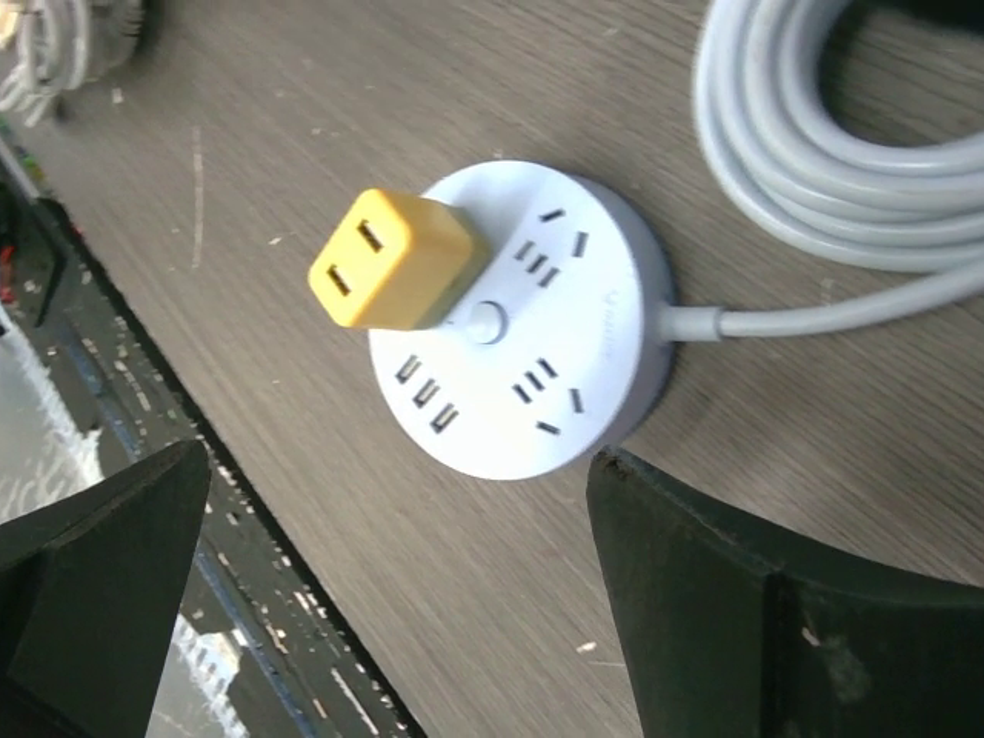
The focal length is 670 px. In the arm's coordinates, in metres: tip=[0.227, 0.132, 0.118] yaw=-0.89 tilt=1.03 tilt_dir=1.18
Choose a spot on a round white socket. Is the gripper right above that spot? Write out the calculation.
Round white socket: at (520, 385)
Going straight down, the gripper lands at: (553, 430)
Gap right in the picture ≈ -0.011 m
Gap up in the picture ≈ 0.014 m
Picture right, in the arm's axes = (cos(yaw), sin(yaw)) = (cos(-0.89), sin(-0.89)) = (0.629, -0.777)
Picture up, in the arm's axes = (-sin(yaw), cos(yaw)) = (0.777, 0.629)
Move = gap right × picture right + gap up × picture up = -0.011 × (0.629, -0.777) + 0.014 × (0.777, 0.629) = (0.004, 0.017) m
Target = tip + move = (0.227, 0.132) + (0.004, 0.017) = (0.231, 0.149) m
Distance to move = √(0.004² + 0.017²) = 0.017 m
Lined up (within 0.02 m)? 0.017 < 0.02, so yes
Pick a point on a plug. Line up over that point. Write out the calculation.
Plug: at (402, 260)
Going straight down, the gripper lands at: (553, 430)
Gap right in the picture ≈ -0.027 m
Gap up in the picture ≈ 0.051 m
Picture right, in the arm's axes = (cos(yaw), sin(yaw)) = (cos(-0.89), sin(-0.89)) = (0.629, -0.777)
Picture up, in the arm's axes = (-sin(yaw), cos(yaw)) = (0.777, 0.629)
Move = gap right × picture right + gap up × picture up = -0.027 × (0.629, -0.777) + 0.051 × (0.777, 0.629) = (0.023, 0.053) m
Target = tip + move = (0.227, 0.132) + (0.023, 0.053) = (0.250, 0.185) m
Distance to move = √(0.023² + 0.053²) = 0.058 m
Lined up before the move (within 0.02 m)? 0.058 ≥ 0.02, so no
